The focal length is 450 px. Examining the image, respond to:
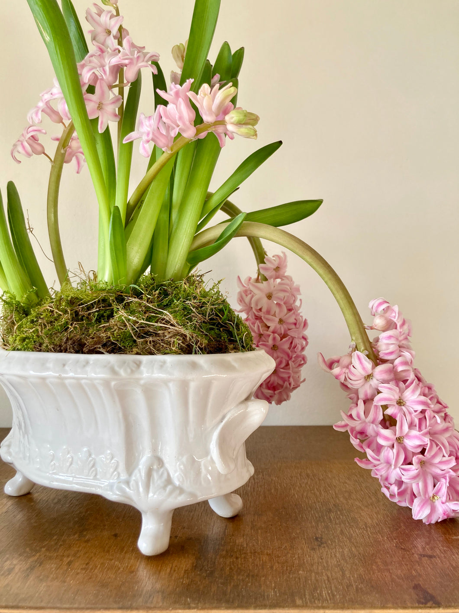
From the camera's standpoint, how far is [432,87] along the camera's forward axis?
0.99 meters

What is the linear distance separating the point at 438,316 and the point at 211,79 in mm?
738

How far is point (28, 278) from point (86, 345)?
167mm

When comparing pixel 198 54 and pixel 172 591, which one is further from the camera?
pixel 198 54

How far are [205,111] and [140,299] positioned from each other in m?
0.19

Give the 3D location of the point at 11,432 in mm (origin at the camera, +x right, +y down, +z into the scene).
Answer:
(-267, 155, 556)

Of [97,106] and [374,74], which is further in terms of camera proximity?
[374,74]

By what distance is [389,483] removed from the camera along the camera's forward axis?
50 centimetres

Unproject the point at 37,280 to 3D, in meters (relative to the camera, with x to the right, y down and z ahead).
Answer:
(-0.24, -0.03, 0.57)

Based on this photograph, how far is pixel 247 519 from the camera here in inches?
21.1

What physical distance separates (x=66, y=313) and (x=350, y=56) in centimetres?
87

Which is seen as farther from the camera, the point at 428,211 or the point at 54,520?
the point at 428,211

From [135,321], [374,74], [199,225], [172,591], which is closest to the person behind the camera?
[172,591]

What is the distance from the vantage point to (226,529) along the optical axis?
51 centimetres

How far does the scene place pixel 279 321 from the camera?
0.66m

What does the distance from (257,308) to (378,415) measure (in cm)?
24

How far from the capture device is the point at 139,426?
44 centimetres

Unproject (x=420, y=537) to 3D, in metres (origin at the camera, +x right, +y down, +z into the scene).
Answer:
(0.21, 0.25, 0.49)

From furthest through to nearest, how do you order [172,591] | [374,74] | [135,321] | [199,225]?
[374,74], [199,225], [135,321], [172,591]

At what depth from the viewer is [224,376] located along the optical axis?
421 mm

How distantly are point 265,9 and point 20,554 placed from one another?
108 centimetres

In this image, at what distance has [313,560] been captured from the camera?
44 centimetres

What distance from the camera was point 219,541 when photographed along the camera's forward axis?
48 cm
